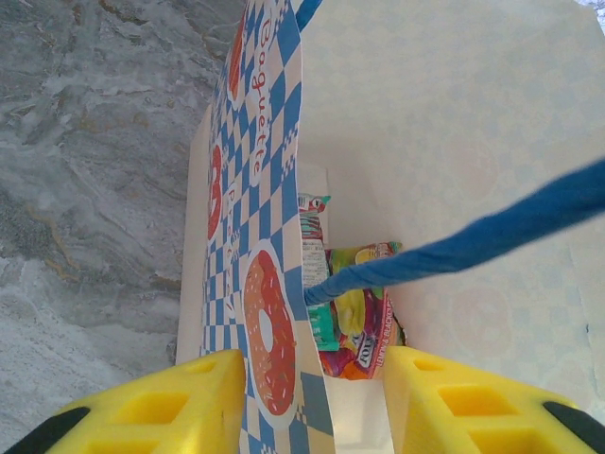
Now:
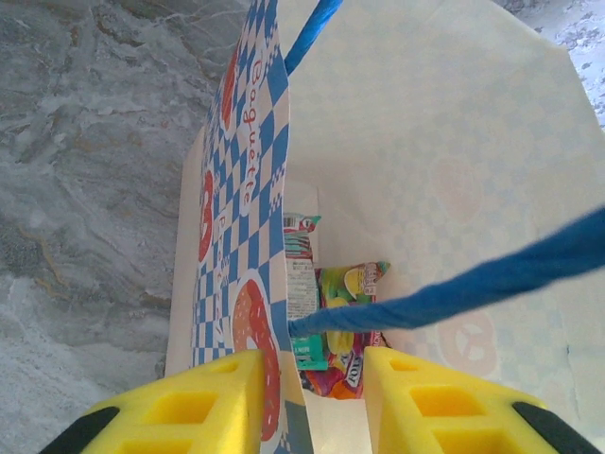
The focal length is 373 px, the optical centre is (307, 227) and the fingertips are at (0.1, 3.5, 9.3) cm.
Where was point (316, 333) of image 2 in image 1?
[333, 302]
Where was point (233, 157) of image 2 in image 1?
[242, 127]
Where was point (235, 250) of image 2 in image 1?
[246, 222]
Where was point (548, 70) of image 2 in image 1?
[572, 33]
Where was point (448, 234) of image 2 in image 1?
[462, 211]
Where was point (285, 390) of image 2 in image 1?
[300, 361]
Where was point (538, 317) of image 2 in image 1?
[556, 294]
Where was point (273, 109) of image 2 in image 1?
[284, 69]
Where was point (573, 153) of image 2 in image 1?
[596, 123]
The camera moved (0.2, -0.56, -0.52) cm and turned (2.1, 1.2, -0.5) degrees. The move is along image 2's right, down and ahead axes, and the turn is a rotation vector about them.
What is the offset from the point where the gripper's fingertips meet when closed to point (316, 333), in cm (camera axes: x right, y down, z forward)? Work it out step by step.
Match in image 1: (333, 302)
Lens distortion: small
Corrected for the turn = (333, 302) rotated by (-2.1, -1.2, 0.5) degrees = (325, 316)
Shift in y = 316 - 333 = -17 px
Pixels from centre = 316 - 227 = 89 px
Depth = (focal length · move down - pixels from centre · move ahead) / shift = (373 · (-0.56) - 89 · (-0.52)) / (-17) = (-208.88 - (-46.28)) / (-17) = -162.6 / (-17) = 9.6 cm
Right of the camera = (x - centre x) · depth / focal length = (316 - 307) · 9.6 / 373 = 0.2 cm
Down from the camera = (y - centre y) · depth / focal length = (333 - 227) · 9.6 / 373 = 2.7 cm
From the fingertips = (right, down, depth) - fingertips = (0.2, 2.7, 9.6) - (0.1, 3.5, 9.3) = (0.1, -0.8, 0.3) cm
Between the fingers? maybe
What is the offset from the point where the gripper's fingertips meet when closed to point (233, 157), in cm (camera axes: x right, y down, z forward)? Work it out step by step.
Match in image 1: (242, 127)
Lens distortion: small
Corrected for the turn = (242, 127) rotated by (-2.1, -1.2, 0.5) degrees = (235, 141)
Shift in y = 141 - 157 = -16 px
Pixels from centre = 141 - 227 = -86 px
Depth = (focal length · move down - pixels from centre · move ahead) / shift = (373 · (-0.56) - (-86) · (-0.52)) / (-16) = (-208.88 - 44.72) / (-16) = -253.6 / (-16) = 15.8 cm
Right of the camera = (x - centre x) · depth / focal length = (233 - 307) · 15.8 / 373 = -3.1 cm
Down from the camera = (y - centre y) · depth / focal length = (157 - 227) · 15.8 / 373 = -3.0 cm
From the fingertips = (right, down, depth) - fingertips = (-3.1, -3.0, 15.8) - (0.1, 3.5, 9.3) = (-3.2, -6.5, 6.5) cm
Between the fingers? no
